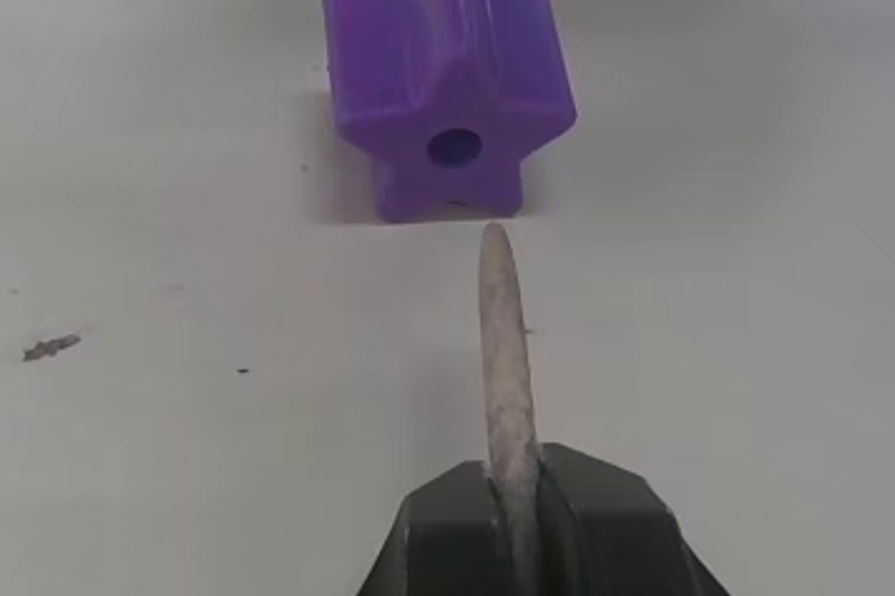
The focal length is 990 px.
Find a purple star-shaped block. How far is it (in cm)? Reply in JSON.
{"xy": [448, 66], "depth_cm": 12.2}
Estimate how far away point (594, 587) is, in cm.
7.1
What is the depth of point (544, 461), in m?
0.095
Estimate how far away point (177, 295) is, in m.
0.133
